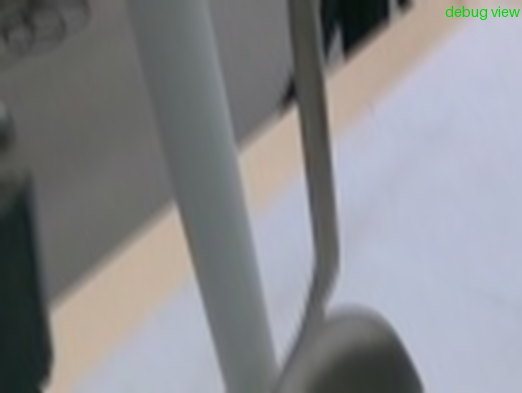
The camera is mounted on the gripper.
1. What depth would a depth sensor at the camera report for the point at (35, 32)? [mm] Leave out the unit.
2200
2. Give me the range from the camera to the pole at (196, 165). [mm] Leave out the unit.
213
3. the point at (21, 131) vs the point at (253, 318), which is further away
point at (21, 131)
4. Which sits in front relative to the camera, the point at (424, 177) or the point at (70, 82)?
point at (424, 177)
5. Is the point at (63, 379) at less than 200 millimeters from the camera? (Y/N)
N.
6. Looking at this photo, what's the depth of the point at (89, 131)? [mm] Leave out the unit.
1816
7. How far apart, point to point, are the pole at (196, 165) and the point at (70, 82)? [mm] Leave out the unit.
1835
